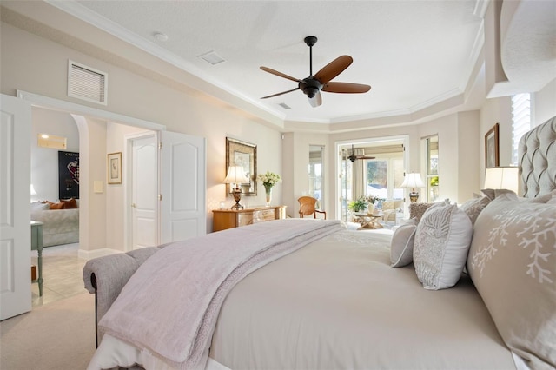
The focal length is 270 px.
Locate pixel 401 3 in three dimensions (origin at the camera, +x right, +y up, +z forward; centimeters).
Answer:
(113, 166, 245)

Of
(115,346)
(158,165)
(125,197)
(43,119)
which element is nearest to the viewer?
(115,346)

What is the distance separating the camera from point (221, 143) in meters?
4.65

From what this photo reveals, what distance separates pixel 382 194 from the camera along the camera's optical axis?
926 centimetres

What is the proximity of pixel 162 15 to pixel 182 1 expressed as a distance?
1.07 ft

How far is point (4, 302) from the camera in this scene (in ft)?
7.63

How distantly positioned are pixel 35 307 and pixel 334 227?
3018 millimetres

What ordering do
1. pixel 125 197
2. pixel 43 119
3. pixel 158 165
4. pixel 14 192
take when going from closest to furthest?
pixel 14 192 < pixel 158 165 < pixel 125 197 < pixel 43 119

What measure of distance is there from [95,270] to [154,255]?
0.99 ft

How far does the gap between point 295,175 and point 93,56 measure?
4.33m

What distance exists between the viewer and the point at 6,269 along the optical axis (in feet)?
7.68

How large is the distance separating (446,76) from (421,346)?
4396 mm

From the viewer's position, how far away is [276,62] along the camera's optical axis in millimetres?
3570

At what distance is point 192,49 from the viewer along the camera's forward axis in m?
3.28

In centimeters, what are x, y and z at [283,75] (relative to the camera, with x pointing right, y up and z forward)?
(6, 114, 280)

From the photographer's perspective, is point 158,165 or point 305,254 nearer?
point 305,254

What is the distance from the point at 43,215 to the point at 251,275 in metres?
6.06

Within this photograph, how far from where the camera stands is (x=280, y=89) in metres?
4.51

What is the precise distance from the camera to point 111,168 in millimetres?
4746

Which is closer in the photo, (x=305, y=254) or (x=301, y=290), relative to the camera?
(x=301, y=290)

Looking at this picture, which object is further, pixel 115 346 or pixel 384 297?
pixel 115 346

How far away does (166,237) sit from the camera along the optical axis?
3.62m

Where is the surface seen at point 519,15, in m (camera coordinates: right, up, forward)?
(1.27, 0.90, 1.41)
